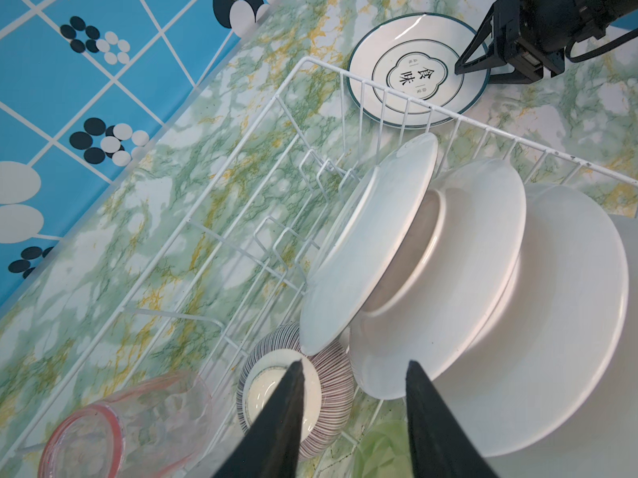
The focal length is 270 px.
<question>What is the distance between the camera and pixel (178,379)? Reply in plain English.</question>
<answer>From where the picture was taken, pixel (178,379) is about 0.297 m away.</answer>
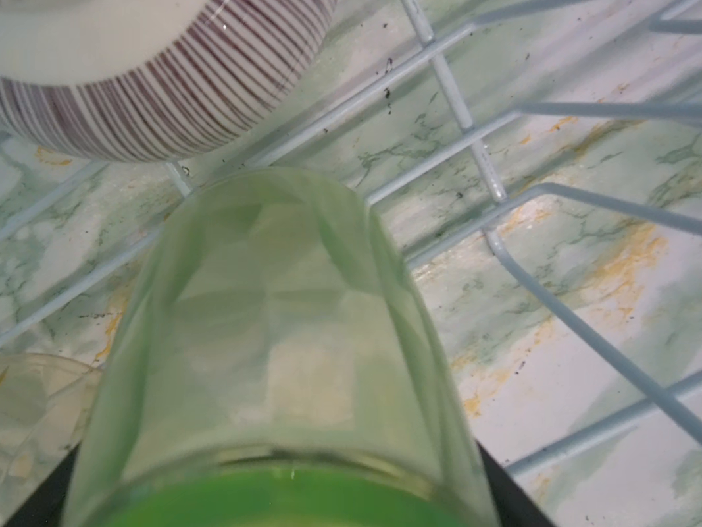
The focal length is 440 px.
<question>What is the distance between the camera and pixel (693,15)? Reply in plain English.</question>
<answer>From where the picture was taken, pixel (693,15) is about 0.156 m away.</answer>
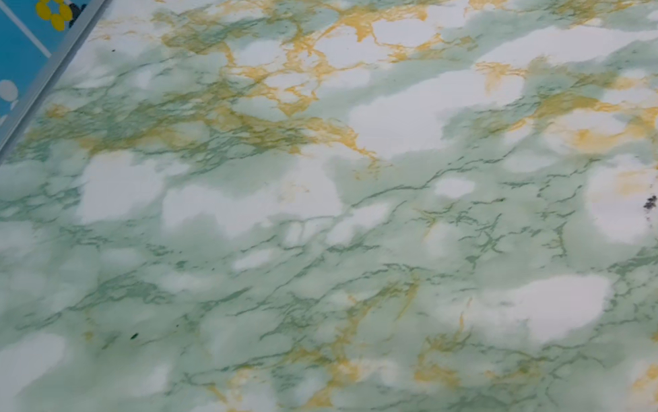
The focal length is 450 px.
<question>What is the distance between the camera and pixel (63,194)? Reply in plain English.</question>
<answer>From where the picture was taken, pixel (63,194) is about 0.258 m away.</answer>
